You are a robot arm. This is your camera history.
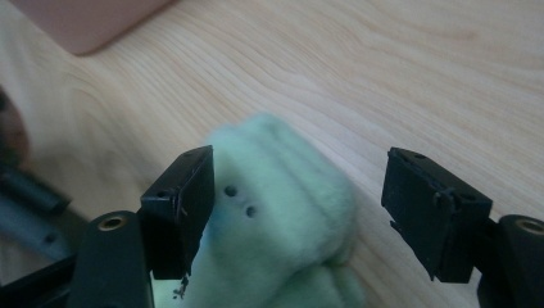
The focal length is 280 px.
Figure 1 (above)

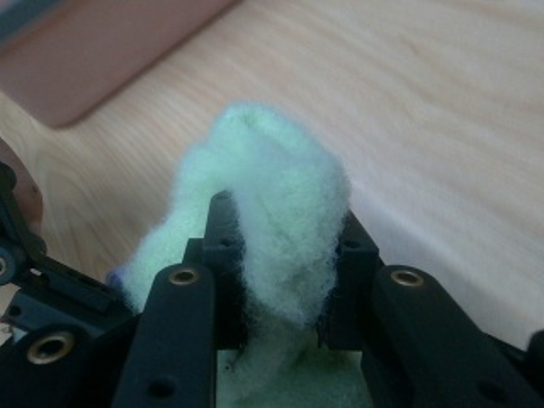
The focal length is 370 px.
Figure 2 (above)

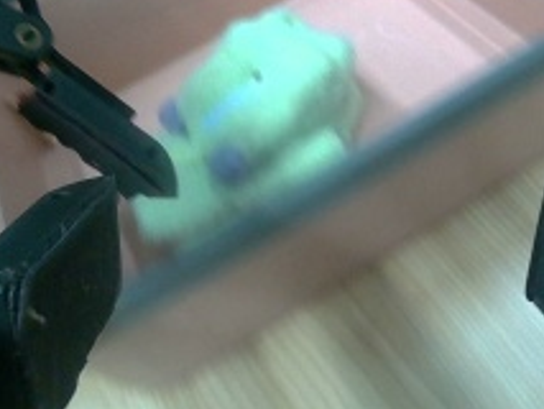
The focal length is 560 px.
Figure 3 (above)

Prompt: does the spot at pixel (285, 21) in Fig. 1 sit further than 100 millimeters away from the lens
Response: Yes

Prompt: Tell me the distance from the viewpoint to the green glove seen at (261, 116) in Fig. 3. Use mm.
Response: 216 millimeters

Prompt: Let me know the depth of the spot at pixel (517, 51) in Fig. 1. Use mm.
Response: 165 millimeters

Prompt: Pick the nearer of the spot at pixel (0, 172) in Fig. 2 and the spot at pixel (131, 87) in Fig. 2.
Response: The spot at pixel (0, 172) in Fig. 2

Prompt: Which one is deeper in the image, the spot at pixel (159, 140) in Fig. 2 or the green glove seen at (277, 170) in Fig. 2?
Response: The spot at pixel (159, 140) in Fig. 2

